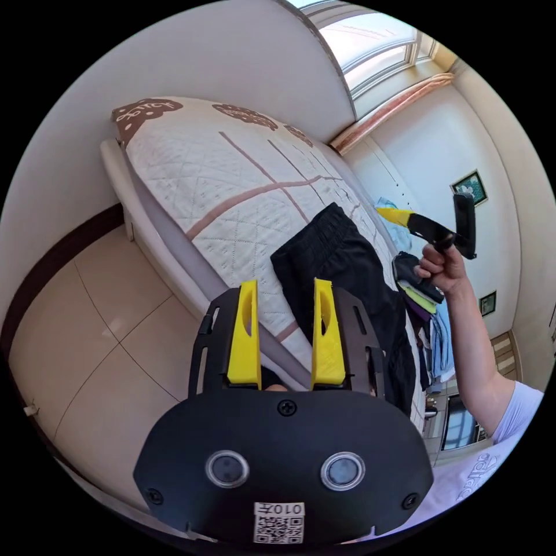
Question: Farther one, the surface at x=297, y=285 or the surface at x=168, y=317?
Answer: Of the surface at x=297, y=285 and the surface at x=168, y=317, the one with the larger depth is the surface at x=168, y=317.

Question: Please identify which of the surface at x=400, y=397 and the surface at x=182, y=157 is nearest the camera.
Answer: For the surface at x=400, y=397 versus the surface at x=182, y=157, closer to the camera is the surface at x=182, y=157.

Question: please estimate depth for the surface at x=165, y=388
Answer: In this image, the depth of the surface at x=165, y=388 is roughly 59.1 cm.

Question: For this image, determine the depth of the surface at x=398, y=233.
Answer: The camera is separated from the surface at x=398, y=233 by 190.8 cm.

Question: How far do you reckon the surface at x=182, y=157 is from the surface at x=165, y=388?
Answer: The 3D distance between the surface at x=182, y=157 and the surface at x=165, y=388 comes to 93.8 cm.

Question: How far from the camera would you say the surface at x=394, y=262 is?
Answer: The range from the camera to the surface at x=394, y=262 is 100.1 cm.

